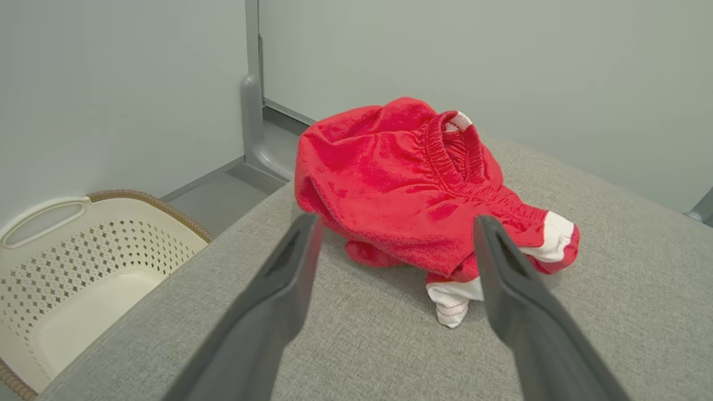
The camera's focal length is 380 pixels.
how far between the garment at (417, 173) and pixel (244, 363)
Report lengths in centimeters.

The distance is about 26.4 centimeters.

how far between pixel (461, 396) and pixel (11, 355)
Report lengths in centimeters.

The distance is about 54.4 centimeters.

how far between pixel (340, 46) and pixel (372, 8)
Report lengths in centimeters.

The distance is about 10.9 centimeters.

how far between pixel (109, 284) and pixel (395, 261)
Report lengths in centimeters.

The distance is about 57.4 centimeters.

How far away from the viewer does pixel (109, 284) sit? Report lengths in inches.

24.7 inches, roughly.

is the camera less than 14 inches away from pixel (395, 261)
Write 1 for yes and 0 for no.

1

